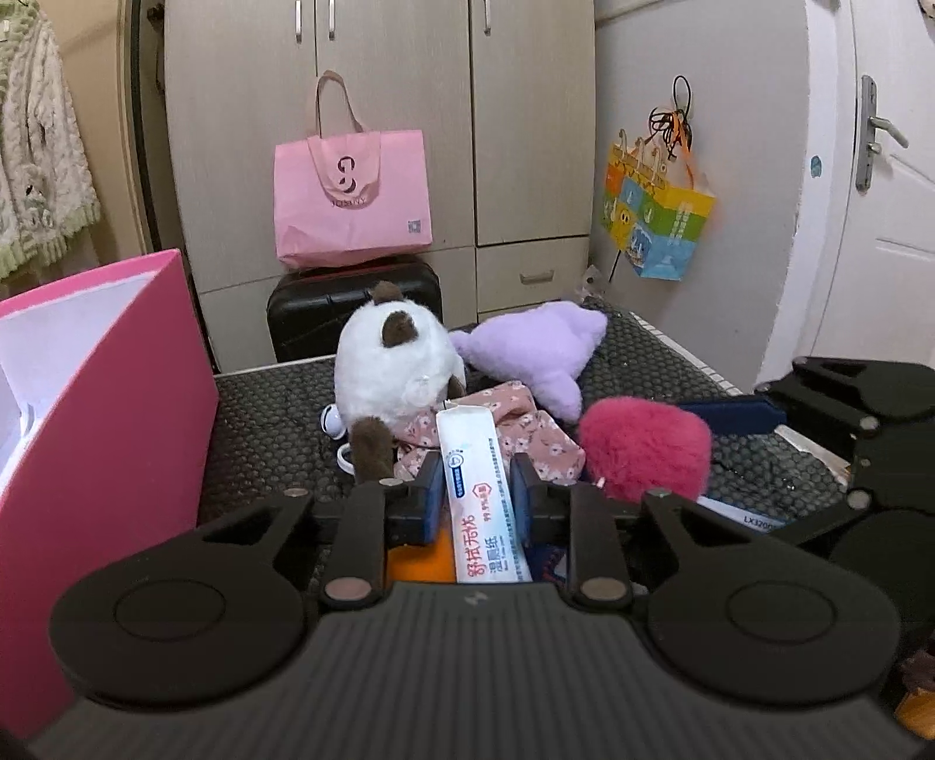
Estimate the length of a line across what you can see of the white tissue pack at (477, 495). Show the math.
Physical size ≈ 1.9 cm
Opposite edges: (448, 499), (509, 491)
Size in the image = √((509 - 448)² + (499 - 491)²) = 62 px
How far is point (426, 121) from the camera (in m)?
0.878
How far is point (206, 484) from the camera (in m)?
0.206
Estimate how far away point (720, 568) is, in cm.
5.7
